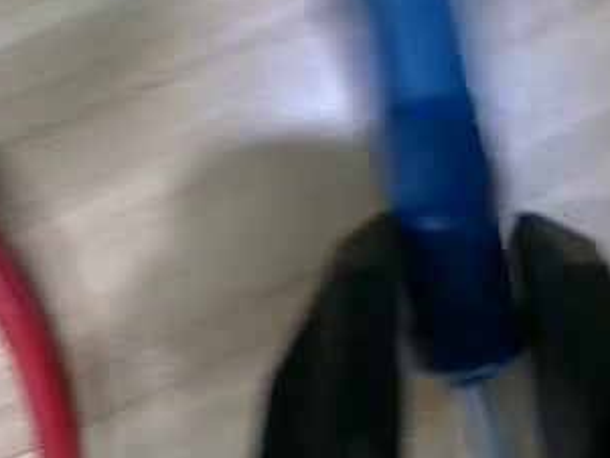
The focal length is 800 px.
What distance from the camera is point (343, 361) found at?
94 millimetres

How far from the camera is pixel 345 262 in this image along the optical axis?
112mm

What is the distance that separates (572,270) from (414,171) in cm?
2.9

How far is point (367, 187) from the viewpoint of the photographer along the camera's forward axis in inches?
5.63

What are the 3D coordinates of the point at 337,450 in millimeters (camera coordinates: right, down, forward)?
(4, 23, 84)

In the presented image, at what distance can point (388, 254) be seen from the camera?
0.114 meters

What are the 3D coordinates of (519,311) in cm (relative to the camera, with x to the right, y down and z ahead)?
(3.4, 1.3, 12.6)

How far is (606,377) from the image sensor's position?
0.290 feet

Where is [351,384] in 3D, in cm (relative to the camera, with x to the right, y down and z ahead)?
(0.5, 1.8, 9.2)

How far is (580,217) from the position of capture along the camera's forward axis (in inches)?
5.62

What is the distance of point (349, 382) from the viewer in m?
0.092

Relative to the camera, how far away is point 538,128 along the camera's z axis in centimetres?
14.0

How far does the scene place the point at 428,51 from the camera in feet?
0.395
